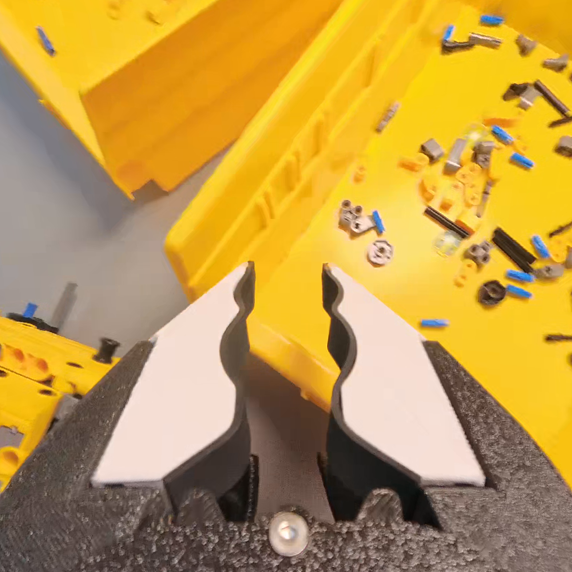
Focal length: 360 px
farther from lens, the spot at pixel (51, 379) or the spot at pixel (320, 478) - the spot at pixel (320, 478)
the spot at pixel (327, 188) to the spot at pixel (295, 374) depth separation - 60 millimeters
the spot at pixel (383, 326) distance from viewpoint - 99 millimeters
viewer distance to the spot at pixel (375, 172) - 231 millimeters
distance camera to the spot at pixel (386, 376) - 82 millimeters
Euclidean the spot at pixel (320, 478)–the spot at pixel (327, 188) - 167 millimeters
